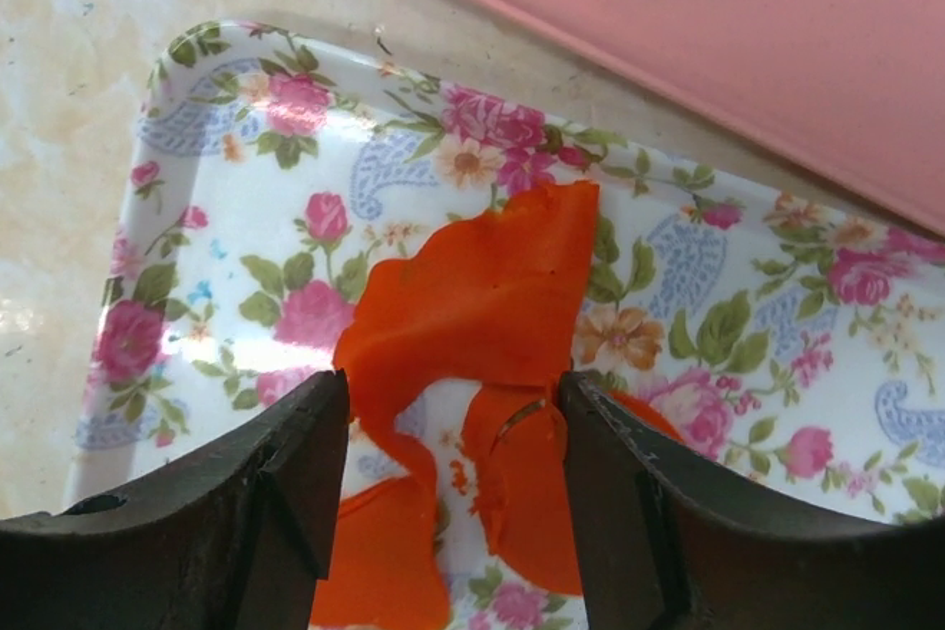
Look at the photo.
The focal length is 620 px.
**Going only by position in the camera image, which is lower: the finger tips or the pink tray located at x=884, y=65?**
The finger tips

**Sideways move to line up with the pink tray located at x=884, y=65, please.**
11.4 centimetres right

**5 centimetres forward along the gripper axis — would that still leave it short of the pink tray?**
Yep

